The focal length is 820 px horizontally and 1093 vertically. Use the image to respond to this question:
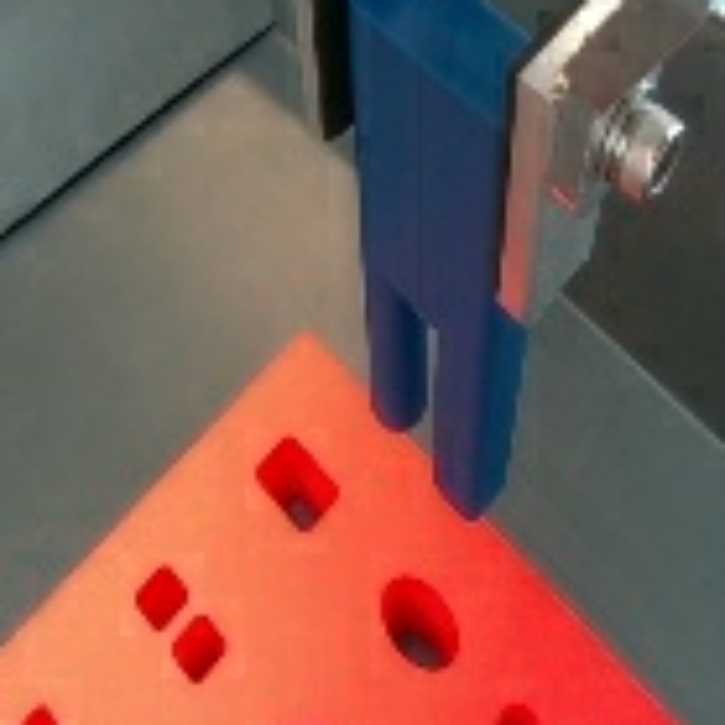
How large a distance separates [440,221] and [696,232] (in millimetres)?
303

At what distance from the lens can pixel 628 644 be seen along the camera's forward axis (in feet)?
1.29

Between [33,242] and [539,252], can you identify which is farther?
[33,242]

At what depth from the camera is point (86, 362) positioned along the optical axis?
1.531 ft

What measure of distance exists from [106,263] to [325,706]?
0.860 feet

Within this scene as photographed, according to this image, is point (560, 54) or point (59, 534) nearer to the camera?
point (560, 54)

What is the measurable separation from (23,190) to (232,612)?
27.1cm

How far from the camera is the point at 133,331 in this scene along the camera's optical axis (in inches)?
18.72

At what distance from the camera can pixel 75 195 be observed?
20.51 inches

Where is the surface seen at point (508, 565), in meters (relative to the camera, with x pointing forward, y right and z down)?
(0.361, 0.065, 0.068)

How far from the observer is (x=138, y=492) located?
0.43 meters

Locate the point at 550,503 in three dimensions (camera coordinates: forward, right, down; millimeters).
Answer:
(428, 100, 56)

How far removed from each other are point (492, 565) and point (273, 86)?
0.32m

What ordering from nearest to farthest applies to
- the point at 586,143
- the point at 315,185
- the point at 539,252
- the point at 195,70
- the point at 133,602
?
1. the point at 586,143
2. the point at 539,252
3. the point at 133,602
4. the point at 315,185
5. the point at 195,70

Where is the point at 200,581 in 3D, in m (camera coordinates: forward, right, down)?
(0.358, -0.070, 0.071)

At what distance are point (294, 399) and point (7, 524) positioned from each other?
15.8 centimetres

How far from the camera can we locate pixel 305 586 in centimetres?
35.6

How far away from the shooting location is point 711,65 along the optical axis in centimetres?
35.8

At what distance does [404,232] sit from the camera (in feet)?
0.51

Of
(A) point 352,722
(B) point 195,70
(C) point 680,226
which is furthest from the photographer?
(B) point 195,70

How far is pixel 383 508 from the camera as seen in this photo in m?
0.37

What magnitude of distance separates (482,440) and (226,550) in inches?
8.39
